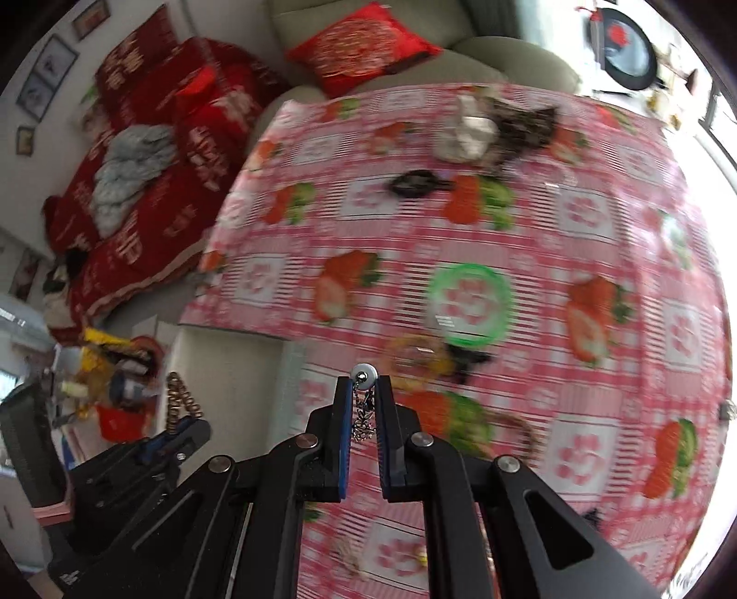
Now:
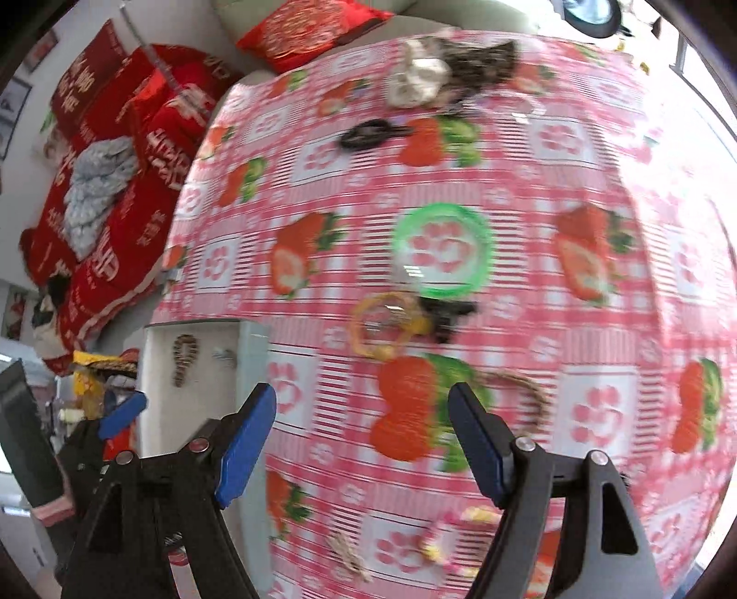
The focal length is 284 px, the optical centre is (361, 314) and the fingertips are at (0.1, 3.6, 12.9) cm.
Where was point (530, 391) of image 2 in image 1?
[526, 431]
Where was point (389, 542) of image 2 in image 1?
[390, 547]
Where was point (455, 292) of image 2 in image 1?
[476, 343]
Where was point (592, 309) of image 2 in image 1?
[587, 369]
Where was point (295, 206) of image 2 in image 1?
[341, 240]
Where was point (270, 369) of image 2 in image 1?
[302, 385]
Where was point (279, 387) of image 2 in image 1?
[311, 402]
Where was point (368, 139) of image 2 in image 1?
[415, 188]
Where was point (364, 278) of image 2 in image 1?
[399, 319]
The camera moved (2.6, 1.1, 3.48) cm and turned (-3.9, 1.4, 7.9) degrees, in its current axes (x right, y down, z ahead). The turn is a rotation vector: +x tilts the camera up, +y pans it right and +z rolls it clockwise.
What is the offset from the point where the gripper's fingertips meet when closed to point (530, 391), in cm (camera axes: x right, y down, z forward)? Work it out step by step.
In image 1: (526, 431)
Lens distortion: too large to triangulate
Estimated depth ≈ 16.1 cm
Right of the camera ≈ 11.4 cm
Down from the camera ≈ 5.2 cm
From the fingertips = (right, down, depth) - fingertips = (11.4, 5.2, 16.1) - (0.1, 3.6, 12.9) = (11.3, 1.6, 3.2) cm
Between the fingers? no
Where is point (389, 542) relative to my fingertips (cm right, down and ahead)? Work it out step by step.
In image 1: (390, 547)
Lens distortion: too large to triangulate
Estimated depth ≈ 16.9 cm
Right of the camera ≈ 2.2 cm
Down from the camera ≈ 17.9 cm
From the fingertips = (right, down, depth) - fingertips = (2.2, 17.9, 16.9) - (0.1, 3.6, 12.9) = (2.1, 14.3, 4.0) cm
Between the fingers? no
